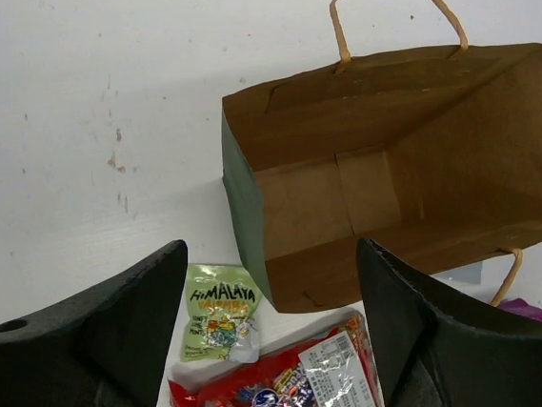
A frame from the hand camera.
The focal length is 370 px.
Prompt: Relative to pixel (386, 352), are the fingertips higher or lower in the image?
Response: The fingertips are higher in the image.

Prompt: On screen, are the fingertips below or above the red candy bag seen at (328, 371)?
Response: The fingertips appear above the red candy bag seen at (328, 371) in the frame.

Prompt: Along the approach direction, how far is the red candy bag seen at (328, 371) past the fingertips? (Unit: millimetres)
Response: That'd be 31 mm.

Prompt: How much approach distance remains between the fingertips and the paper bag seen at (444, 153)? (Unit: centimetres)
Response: 17.7 cm more.

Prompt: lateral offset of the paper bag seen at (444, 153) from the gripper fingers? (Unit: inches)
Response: Should be 6.1 in to the right.

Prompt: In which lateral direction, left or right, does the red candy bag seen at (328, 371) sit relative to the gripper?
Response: Hmm, right.

